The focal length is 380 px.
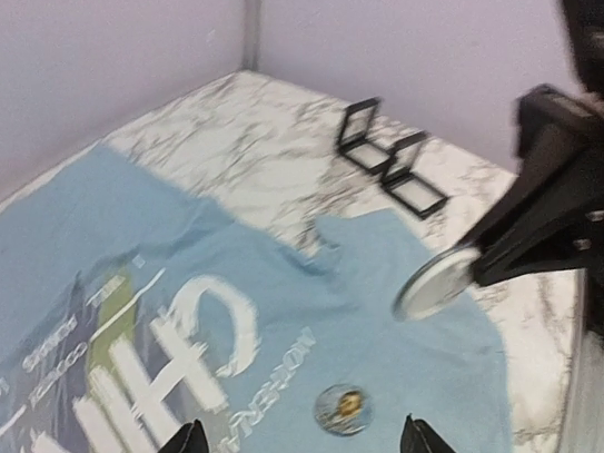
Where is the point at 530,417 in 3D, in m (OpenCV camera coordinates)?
(0.210, 0.172, 0.268)

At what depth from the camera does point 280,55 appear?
2.473ft

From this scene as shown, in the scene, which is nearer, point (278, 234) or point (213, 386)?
point (213, 386)

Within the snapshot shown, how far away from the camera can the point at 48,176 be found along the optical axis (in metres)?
0.45

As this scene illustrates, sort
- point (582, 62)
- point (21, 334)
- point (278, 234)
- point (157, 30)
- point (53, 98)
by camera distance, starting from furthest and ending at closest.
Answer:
point (157, 30)
point (53, 98)
point (278, 234)
point (21, 334)
point (582, 62)

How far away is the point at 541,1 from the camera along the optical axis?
0.43 meters

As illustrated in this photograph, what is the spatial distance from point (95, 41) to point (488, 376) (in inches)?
25.87

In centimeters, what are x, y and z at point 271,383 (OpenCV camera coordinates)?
(-2.4, 12.6, 28.3)

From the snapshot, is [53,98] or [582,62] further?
[53,98]

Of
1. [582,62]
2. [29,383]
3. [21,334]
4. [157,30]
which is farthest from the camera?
[157,30]

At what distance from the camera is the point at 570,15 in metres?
0.10

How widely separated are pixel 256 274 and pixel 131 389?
0.525 ft

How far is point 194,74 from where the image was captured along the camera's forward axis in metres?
0.68

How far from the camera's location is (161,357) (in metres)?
0.29

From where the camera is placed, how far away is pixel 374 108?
52.0cm

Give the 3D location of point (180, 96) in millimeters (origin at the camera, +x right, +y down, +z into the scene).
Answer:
(-224, -243, 647)

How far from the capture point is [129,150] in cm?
50.7

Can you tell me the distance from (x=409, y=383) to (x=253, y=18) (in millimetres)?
742

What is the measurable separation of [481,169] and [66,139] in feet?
2.16

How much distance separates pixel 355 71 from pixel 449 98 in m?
0.19

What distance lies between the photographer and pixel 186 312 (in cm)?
32.3

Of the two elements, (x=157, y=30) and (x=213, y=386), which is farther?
(x=157, y=30)

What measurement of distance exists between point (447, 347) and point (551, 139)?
0.23 meters
